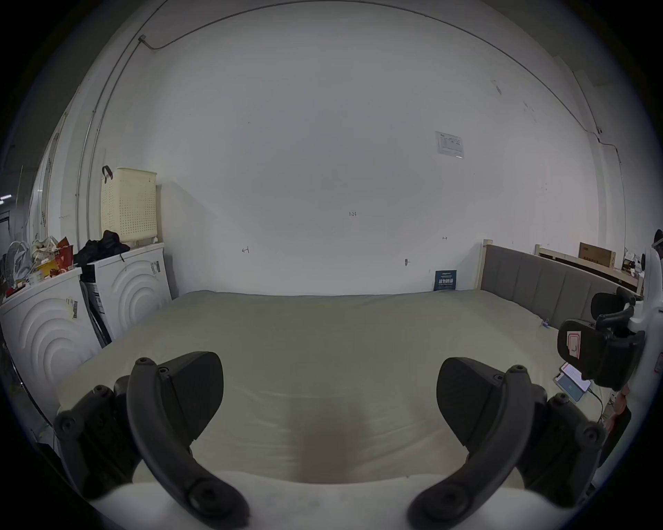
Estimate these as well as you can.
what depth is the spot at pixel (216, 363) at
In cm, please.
8.3

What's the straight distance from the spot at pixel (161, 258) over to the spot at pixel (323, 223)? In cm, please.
107.6

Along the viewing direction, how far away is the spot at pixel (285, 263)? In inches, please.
44.3

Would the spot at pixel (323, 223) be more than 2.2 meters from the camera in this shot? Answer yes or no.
No

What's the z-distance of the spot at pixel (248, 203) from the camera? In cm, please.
104.3

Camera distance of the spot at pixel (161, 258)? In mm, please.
955

